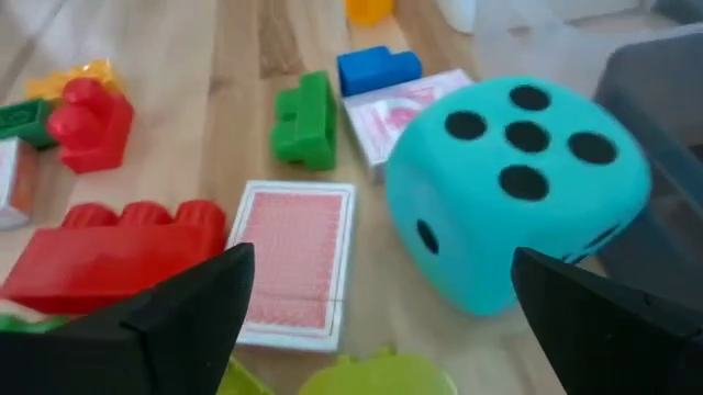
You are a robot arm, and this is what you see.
Q1. How far to go forward till I'm level with the die?
A1. 2.6 centimetres

Q2. For the fingers to point straight at the die, how much horizontal and vertical travel is needed?
A2. right by 4.8 centimetres / up by 2.1 centimetres

Q3. Please check if the fingers are aligned to the blue brick @ x=375, y=69 within 3 centimetres. Yes or no?
A3. no

Q4. Tell me if the pink-white card @ x=293, y=218 is further right than the fingers. Yes or no?
A4. no

